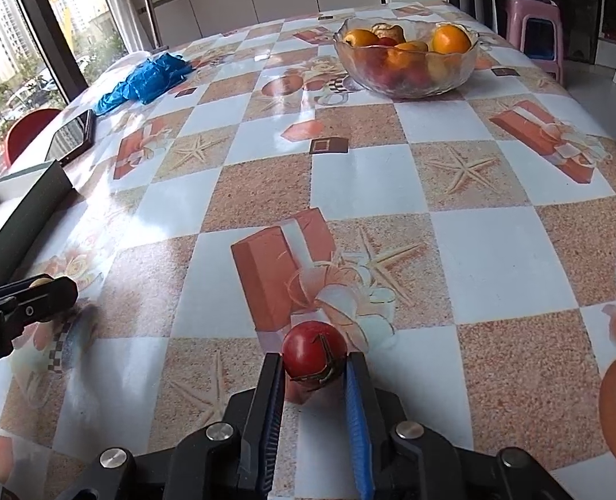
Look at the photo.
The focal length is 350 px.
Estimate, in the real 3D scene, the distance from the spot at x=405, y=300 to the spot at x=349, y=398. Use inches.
2.4 inches.
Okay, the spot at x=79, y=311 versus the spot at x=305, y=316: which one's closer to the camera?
The spot at x=305, y=316.
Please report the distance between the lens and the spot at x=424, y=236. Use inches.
6.6 inches.
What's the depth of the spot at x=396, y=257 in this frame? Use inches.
6.4 inches.
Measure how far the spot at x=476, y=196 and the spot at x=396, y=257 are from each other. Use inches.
2.5 inches.
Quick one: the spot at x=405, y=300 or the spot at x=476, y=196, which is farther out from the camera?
The spot at x=476, y=196.
